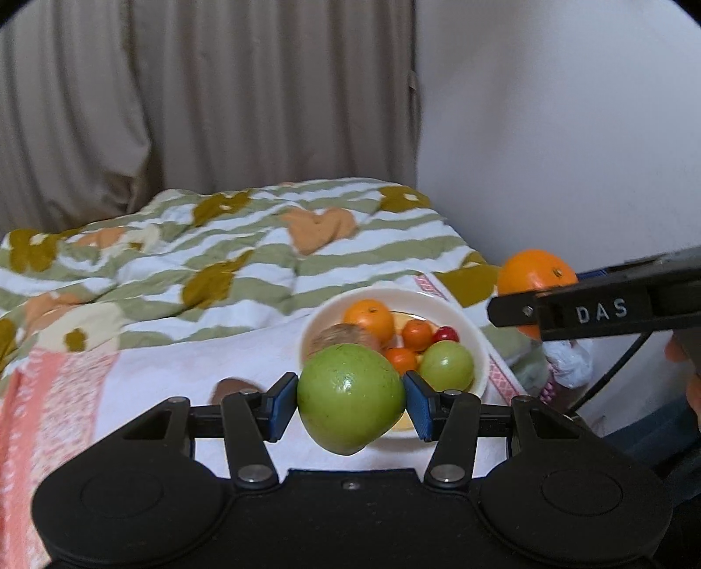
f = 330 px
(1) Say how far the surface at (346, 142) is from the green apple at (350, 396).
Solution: 1456 mm
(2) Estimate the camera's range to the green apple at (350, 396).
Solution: 125 mm
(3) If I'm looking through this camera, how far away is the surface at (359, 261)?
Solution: 841 mm
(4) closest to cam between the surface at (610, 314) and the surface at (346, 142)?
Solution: the surface at (610, 314)
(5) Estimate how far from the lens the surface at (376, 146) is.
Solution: 1383 mm
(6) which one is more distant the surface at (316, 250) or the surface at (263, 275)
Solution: the surface at (316, 250)
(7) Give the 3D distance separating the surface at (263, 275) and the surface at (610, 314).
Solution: 701 mm
